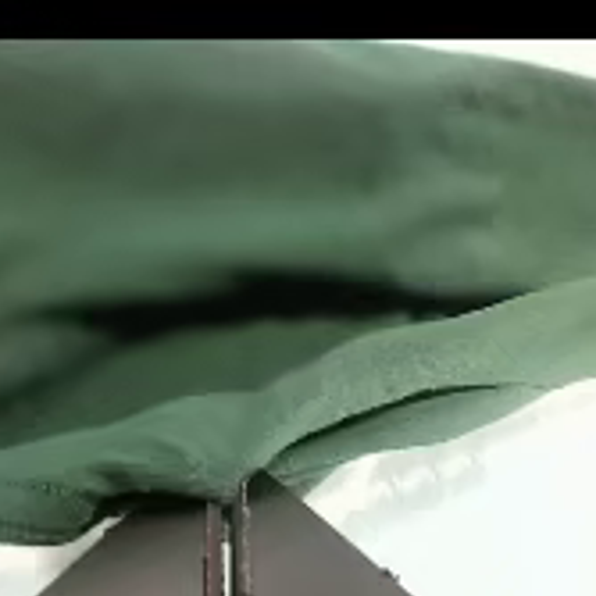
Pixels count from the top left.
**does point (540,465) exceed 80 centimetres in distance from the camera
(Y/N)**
N

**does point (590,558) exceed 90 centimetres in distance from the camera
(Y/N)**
N

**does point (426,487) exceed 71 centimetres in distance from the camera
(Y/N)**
N

